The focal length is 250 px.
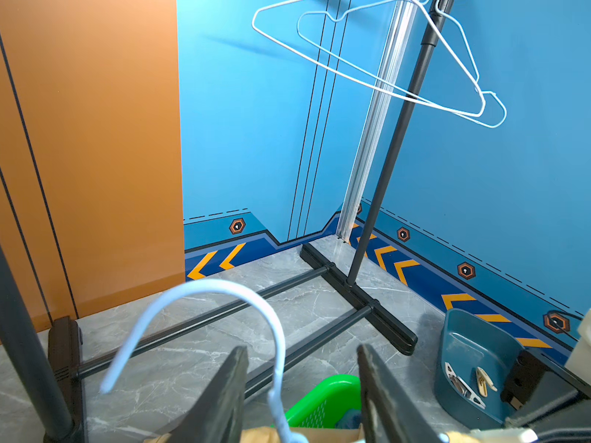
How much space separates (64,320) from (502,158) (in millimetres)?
954

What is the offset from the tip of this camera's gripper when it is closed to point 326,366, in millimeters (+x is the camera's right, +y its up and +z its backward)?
(58, -219, -398)

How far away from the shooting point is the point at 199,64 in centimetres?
44.8

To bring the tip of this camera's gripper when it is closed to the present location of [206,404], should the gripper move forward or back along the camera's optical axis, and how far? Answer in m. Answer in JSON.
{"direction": "back", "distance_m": 0.030}

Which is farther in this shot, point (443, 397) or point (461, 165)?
point (461, 165)

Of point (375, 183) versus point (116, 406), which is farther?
point (375, 183)

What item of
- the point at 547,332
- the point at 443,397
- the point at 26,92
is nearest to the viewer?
the point at 26,92

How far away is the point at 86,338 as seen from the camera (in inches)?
18.26

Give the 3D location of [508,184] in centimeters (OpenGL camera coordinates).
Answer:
(51.6, 8.6, -57.9)

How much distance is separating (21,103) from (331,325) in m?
0.63

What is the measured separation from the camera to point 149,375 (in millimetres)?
427

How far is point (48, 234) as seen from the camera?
0.42m

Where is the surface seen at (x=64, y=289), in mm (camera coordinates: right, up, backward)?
(-421, -116, -471)

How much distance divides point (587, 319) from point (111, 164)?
616mm

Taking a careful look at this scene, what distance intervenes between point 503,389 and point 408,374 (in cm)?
28.6

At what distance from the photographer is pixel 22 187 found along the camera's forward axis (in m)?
0.38

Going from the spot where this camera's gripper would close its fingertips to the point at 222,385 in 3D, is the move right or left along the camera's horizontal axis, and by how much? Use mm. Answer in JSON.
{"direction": "left", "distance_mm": 24}

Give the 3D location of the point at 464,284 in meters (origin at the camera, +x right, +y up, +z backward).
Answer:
(0.484, -0.169, -0.693)

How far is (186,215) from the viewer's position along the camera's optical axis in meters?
0.56

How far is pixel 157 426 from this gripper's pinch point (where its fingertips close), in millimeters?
412

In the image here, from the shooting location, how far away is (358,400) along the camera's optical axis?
1.205ft

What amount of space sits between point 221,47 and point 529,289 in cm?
84.8

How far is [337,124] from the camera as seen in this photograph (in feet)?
2.42

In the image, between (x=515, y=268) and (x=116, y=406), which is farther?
(x=515, y=268)

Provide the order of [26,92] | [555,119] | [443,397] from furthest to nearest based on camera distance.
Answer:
[555,119] → [443,397] → [26,92]

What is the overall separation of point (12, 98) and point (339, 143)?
0.68 metres

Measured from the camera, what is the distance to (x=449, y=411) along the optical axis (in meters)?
0.44
